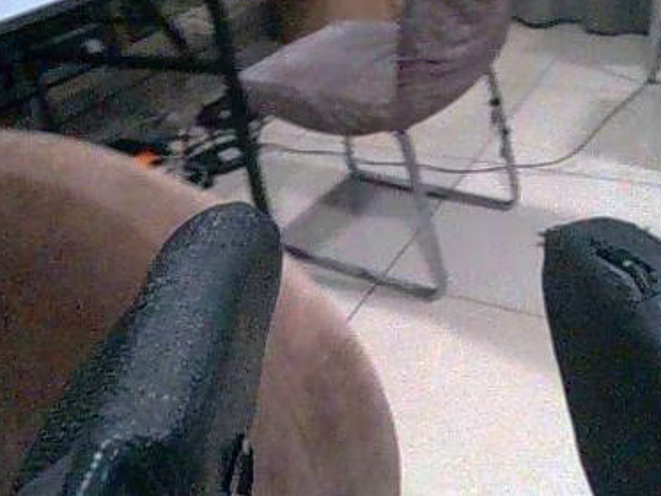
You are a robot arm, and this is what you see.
Which is farther from the spot the photo was taken from, the spot at (245, 217) or the spot at (309, 385)?

The spot at (309, 385).

Which is farther from the spot the photo was taken from, the spot at (355, 341) or the spot at (435, 25)?

The spot at (435, 25).

Any idea how far the spot at (355, 341) is from the spot at (309, 385)? Roughly is fine.

Approx. 5 cm.

